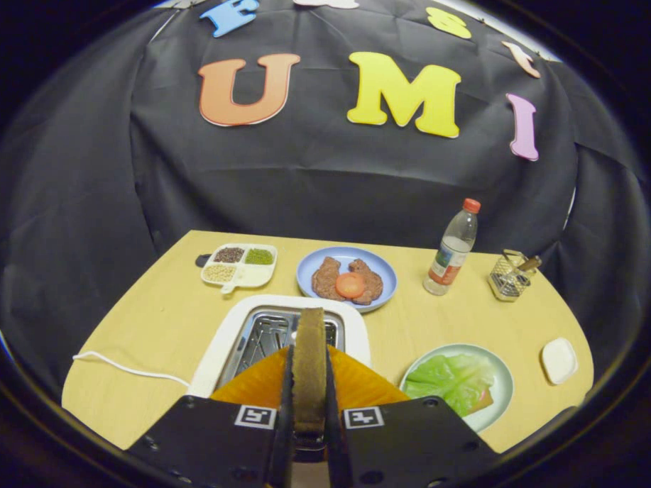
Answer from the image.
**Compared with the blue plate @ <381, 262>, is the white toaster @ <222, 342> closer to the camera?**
Yep.

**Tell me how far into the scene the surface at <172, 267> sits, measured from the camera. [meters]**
0.477 meters from the camera.

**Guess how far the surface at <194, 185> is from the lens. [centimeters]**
That's 64.3 centimeters.

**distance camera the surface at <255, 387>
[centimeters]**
About 8.0 centimeters.

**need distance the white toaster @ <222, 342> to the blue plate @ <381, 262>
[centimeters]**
That's roughly 42.8 centimeters.

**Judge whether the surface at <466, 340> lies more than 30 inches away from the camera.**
Nope.

